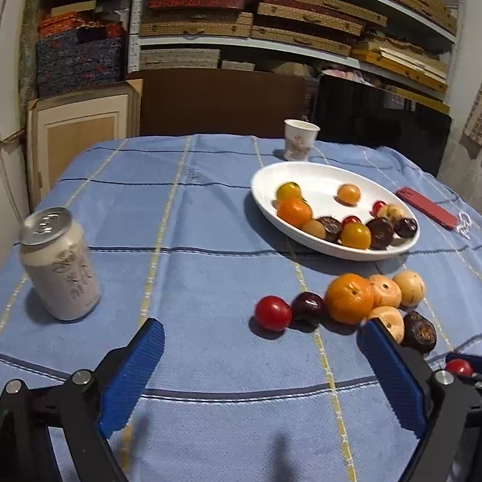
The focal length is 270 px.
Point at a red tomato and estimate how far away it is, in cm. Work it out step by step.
Pixel: (272, 312)
Opposite edges: (257, 303), (289, 324)
Apparent size = √((289 − 257)² + (324 − 303)²) = 38 px
Actual size ≈ 3.2 cm
Distance = focal length × actual size ÷ apparent size = 270 × 3.2 ÷ 38 = 22.7 cm
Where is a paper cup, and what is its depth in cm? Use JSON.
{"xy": [299, 133], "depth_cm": 50.9}
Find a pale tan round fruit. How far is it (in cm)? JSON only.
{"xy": [412, 286], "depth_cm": 26.1}
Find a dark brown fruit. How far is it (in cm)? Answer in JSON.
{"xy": [419, 332], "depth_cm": 22.3}
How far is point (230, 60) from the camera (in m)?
1.132
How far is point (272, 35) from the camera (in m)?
1.013
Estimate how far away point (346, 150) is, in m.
0.679
